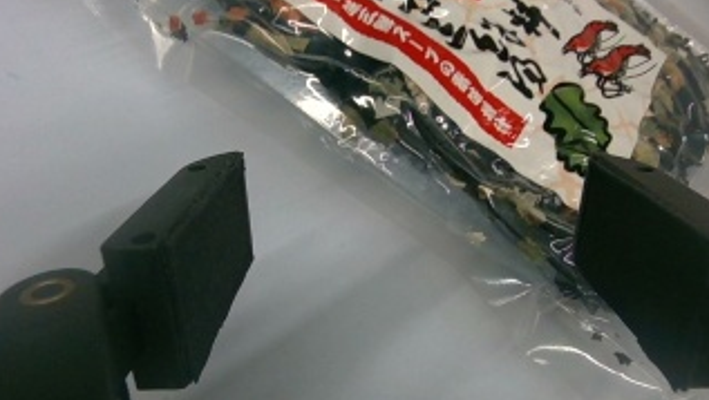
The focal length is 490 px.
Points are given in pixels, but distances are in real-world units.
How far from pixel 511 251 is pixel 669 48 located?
0.436 ft

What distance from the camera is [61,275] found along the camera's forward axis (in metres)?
0.069

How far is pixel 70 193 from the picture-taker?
0.115 m

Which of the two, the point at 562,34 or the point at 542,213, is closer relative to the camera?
the point at 542,213

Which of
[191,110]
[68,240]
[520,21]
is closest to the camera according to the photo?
[68,240]

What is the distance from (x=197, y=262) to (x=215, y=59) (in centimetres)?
8.1

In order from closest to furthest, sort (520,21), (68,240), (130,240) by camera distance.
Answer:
(130,240), (68,240), (520,21)

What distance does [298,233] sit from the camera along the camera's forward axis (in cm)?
12.6

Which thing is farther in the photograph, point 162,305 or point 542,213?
point 542,213

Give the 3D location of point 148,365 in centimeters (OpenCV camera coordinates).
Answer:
(-2.9, 2.3, 7.0)

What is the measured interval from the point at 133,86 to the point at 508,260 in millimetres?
107

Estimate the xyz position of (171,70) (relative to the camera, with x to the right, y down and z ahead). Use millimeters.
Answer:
(-50, -35, 135)

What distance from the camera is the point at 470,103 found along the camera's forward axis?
0.454 ft

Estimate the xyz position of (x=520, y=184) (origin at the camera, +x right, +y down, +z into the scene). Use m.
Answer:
(0.045, -0.004, 0.130)

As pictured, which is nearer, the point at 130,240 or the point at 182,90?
the point at 130,240

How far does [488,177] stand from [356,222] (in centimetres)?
3.8

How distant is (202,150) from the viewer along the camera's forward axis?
128mm

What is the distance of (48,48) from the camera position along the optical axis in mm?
129

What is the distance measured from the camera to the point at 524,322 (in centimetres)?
12.6

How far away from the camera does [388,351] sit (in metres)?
0.119

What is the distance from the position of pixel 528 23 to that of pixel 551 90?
0.095 ft

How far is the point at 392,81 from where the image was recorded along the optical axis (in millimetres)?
133
